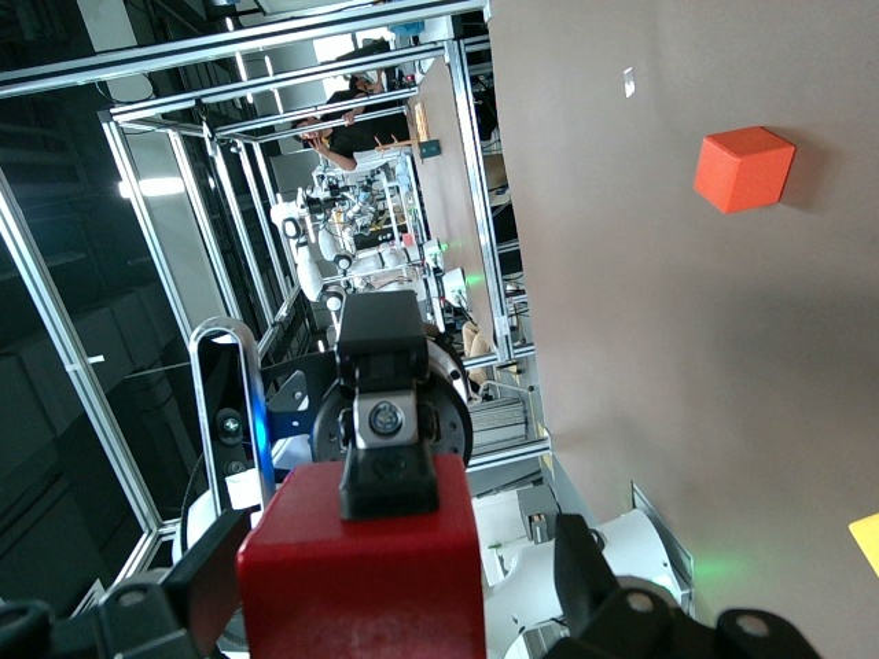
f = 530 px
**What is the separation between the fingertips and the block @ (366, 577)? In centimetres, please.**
5 cm

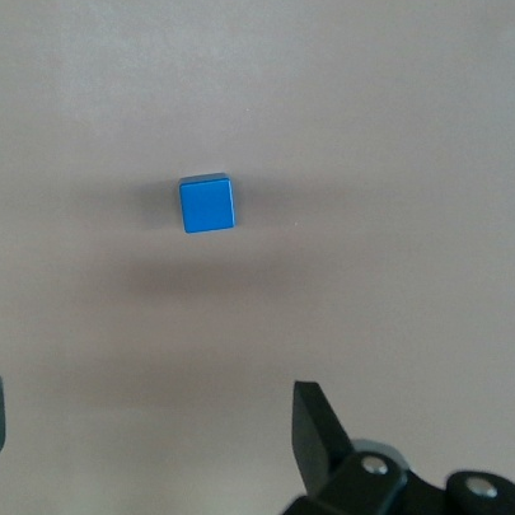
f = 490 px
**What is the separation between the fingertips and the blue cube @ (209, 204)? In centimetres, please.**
32 cm

